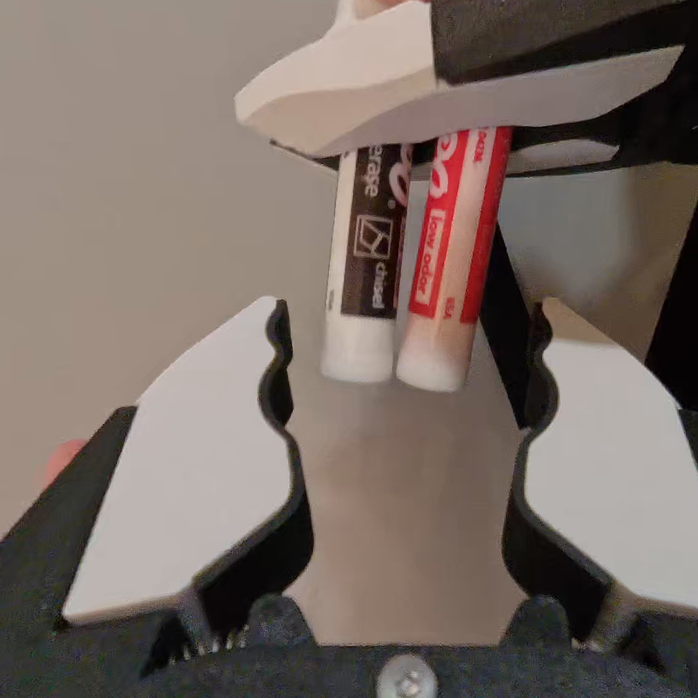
How far is the black-labelled marker seen at [359, 263] from me, looking through this camera? Reply in plain English. I'd say 4.7 inches.
How far does the spot at pixel [9, 166] lie from the point of view of this shot? Reply in plain English. The depth is 10.1 inches.
Let me know the depth of the spot at pixel [434, 415]. Reply in plain English. 9.2 inches.
Is the spot at pixel [289, 265] nearer the camera than the red-labelled marker seen at [443, 263], or is it the reverse? Reply in plain English. Going with the red-labelled marker seen at [443, 263].
whether the spot at pixel [310, 115] is farther from the viewer than the spot at pixel [572, 244]
Yes or no? No.
